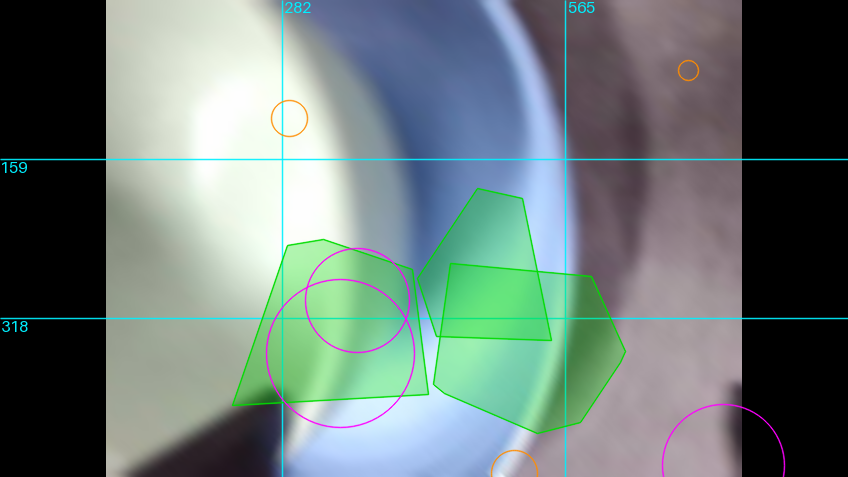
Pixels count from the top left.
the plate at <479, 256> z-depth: 206 mm
